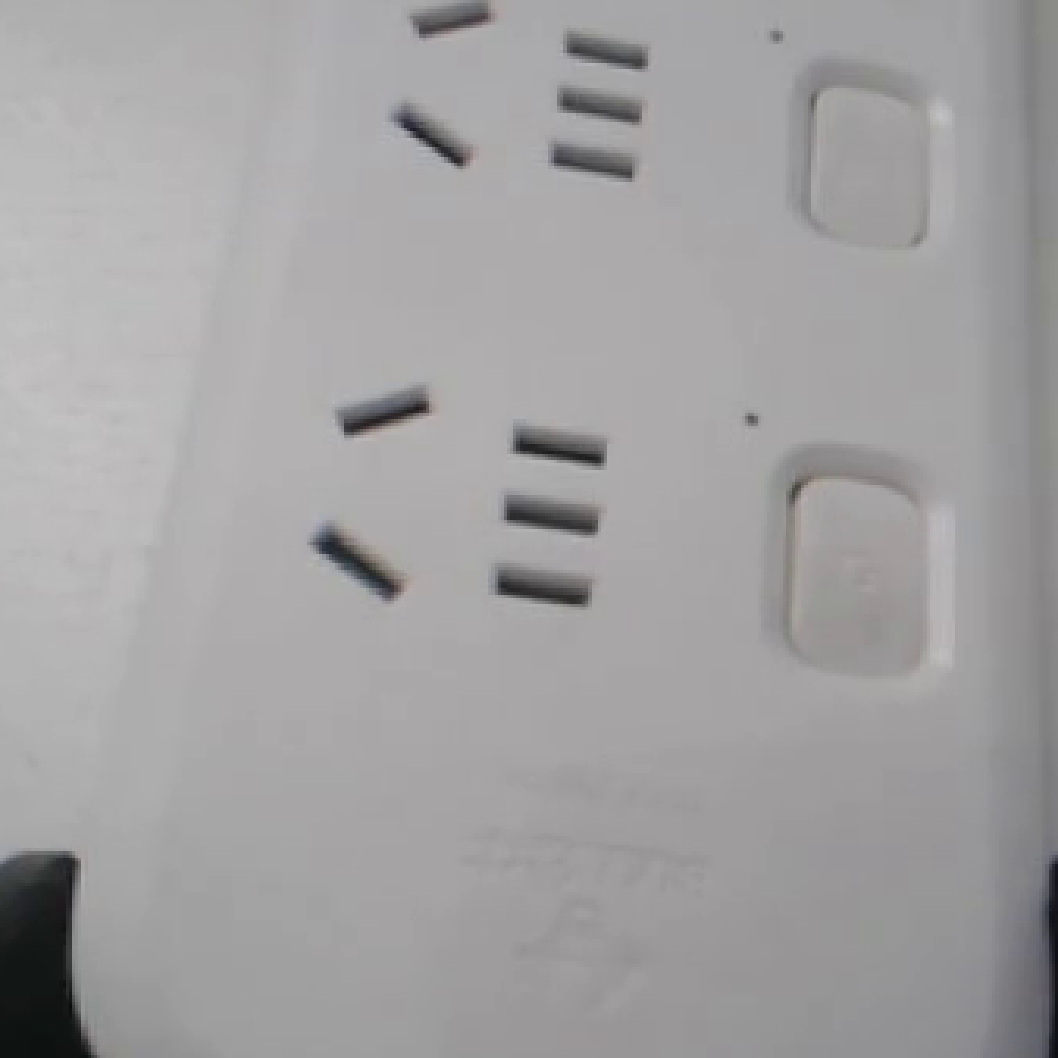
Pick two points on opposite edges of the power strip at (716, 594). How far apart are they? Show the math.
Physical span ~ 6.3 cm
Edge pixels: (151, 594), (1031, 594)
Span in the image = 1031 - 151 = 880 px
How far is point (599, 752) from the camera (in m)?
0.099
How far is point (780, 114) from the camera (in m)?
0.127
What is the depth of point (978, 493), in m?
0.115
